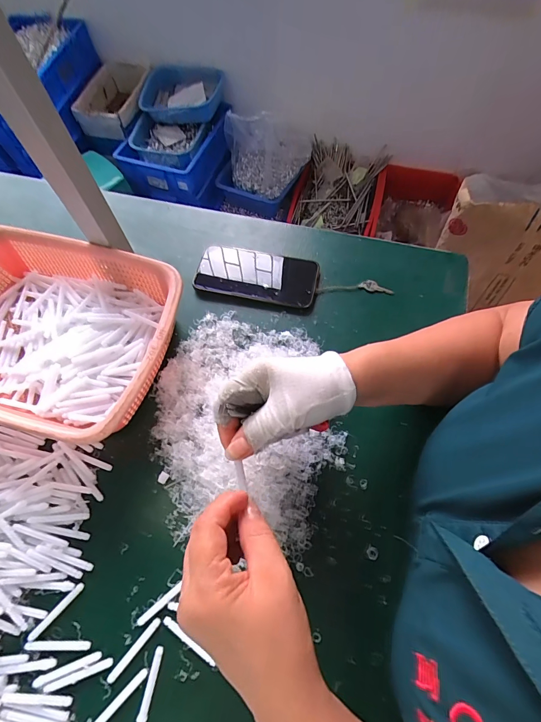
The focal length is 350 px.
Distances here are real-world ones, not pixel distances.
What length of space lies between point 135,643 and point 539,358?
1.356 ft

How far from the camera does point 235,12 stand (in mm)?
845

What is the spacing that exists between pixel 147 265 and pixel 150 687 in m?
0.41

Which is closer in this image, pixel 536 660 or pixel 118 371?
pixel 536 660

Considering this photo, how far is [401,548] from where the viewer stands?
341mm

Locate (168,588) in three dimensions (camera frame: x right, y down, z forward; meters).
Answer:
(-0.097, 0.216, 0.333)

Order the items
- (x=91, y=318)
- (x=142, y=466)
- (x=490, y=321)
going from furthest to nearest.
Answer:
1. (x=91, y=318)
2. (x=142, y=466)
3. (x=490, y=321)

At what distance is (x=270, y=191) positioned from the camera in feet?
4.23

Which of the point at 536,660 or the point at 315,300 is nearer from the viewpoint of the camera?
the point at 536,660

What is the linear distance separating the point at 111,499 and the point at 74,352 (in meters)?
0.17

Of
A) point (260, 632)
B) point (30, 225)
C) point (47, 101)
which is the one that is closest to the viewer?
point (260, 632)

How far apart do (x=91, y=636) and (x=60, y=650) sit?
28 mm

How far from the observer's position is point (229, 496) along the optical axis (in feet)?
0.83

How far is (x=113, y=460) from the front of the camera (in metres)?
0.39

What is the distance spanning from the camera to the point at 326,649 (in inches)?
12.33

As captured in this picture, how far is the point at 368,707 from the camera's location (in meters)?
0.29

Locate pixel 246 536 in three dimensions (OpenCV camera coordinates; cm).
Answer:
(-1.7, 12.3, 24.6)

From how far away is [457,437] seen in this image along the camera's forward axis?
264 mm

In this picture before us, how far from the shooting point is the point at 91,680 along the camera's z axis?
1.018 feet

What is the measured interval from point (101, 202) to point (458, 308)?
1.444ft

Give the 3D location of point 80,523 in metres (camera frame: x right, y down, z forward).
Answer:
(-0.196, 0.167, 0.362)

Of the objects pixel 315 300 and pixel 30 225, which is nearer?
pixel 315 300

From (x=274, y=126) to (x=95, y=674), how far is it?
4.275 ft
